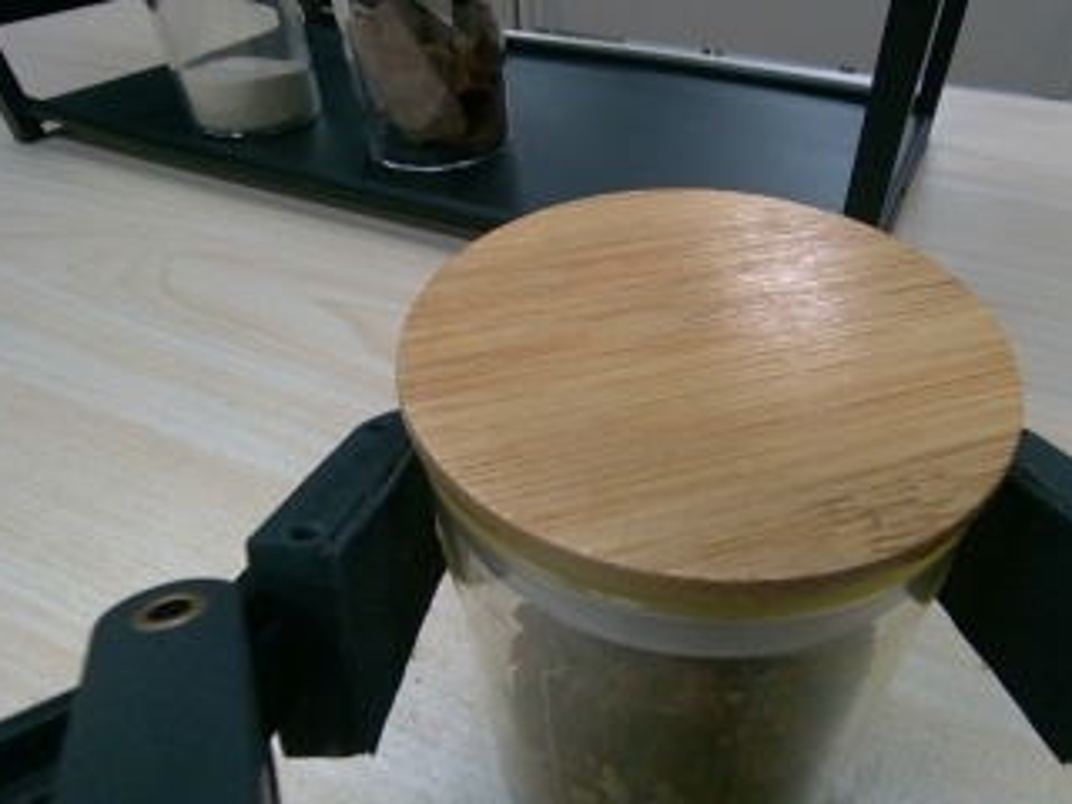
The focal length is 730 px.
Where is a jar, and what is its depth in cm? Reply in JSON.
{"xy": [427, 58], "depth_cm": 27.6}
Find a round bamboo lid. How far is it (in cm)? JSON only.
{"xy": [711, 380], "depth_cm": 6.6}
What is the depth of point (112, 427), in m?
0.197
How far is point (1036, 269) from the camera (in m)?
0.267
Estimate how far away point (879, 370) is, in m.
0.067
